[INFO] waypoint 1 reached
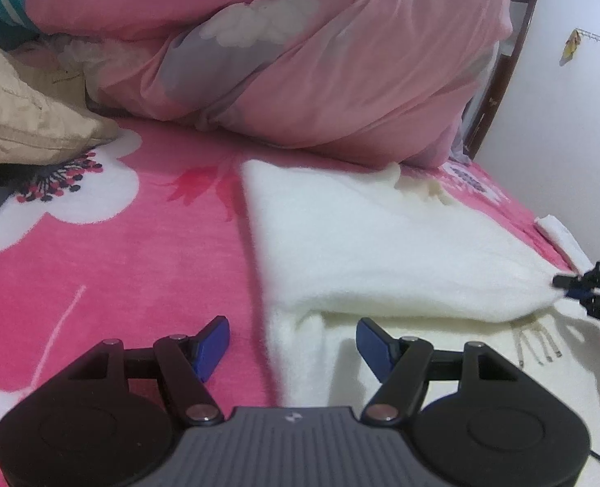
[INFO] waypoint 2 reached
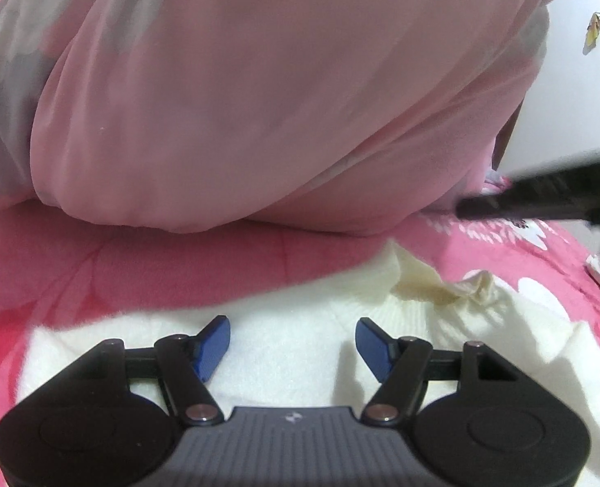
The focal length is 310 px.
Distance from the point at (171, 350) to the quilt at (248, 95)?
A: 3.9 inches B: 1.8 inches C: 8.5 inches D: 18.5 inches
A: 3.9 inches
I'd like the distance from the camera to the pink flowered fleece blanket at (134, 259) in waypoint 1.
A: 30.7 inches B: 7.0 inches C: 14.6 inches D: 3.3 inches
B: 7.0 inches
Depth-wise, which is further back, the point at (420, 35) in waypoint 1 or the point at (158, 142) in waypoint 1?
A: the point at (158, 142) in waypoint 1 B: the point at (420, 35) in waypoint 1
A: the point at (158, 142) in waypoint 1
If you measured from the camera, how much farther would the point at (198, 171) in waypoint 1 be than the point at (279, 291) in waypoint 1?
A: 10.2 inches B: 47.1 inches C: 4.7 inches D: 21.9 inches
C: 4.7 inches
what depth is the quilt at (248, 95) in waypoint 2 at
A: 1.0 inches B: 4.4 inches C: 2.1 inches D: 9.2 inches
B: 4.4 inches
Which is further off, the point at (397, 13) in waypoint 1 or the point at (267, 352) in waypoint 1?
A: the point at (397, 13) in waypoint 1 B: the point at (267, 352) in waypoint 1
A: the point at (397, 13) in waypoint 1
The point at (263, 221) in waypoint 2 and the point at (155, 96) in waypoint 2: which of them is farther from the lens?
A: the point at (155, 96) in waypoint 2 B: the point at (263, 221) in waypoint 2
B: the point at (263, 221) in waypoint 2
